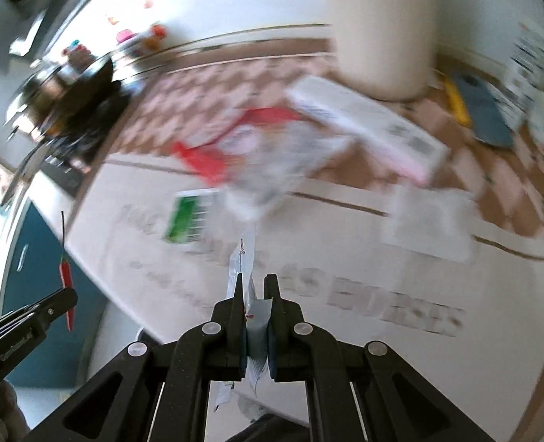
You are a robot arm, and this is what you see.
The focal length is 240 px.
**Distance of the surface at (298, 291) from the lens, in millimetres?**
roughly 225 millimetres

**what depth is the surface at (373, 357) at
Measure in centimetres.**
roughly 6.5 centimetres

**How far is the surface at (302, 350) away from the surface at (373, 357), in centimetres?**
roughly 2.5 centimetres

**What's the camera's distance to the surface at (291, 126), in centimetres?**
roughly 30.8 centimetres

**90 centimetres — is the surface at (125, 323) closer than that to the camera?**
no

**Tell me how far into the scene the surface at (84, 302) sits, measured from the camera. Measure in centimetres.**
roughly 108.9 centimetres

